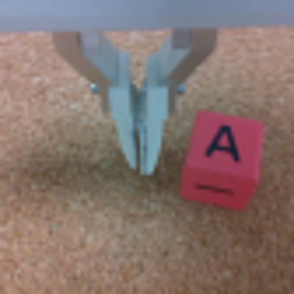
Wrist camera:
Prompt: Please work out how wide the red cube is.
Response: About 3.3cm, judging by the image.

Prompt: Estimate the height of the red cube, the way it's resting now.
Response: Its top is 3.5cm up.

